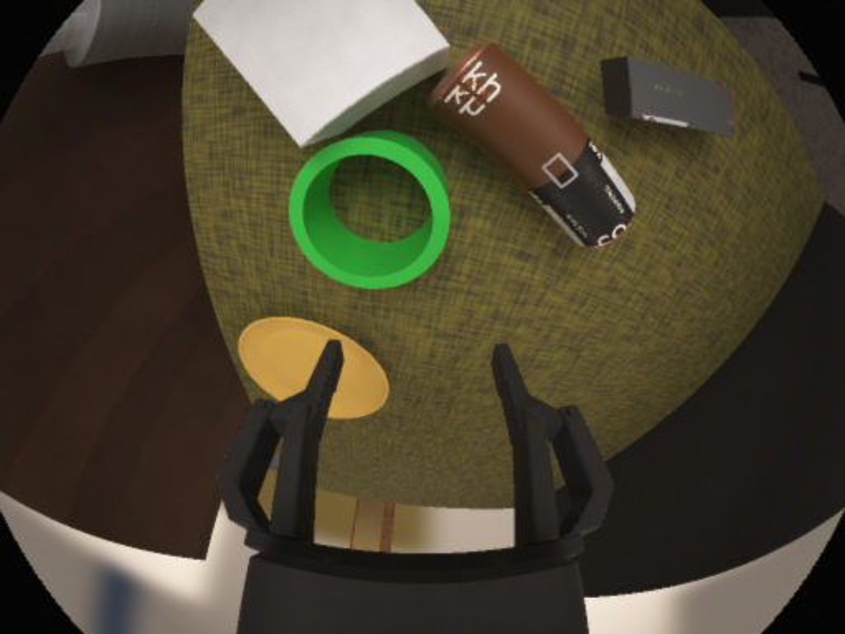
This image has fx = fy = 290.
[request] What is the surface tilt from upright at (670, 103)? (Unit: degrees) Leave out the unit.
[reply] 90
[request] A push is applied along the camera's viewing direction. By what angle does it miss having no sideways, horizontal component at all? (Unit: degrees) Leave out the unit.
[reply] 41
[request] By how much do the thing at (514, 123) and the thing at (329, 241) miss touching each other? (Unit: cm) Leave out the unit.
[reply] 2.2
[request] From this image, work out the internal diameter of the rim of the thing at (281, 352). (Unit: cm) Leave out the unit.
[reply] 18.1
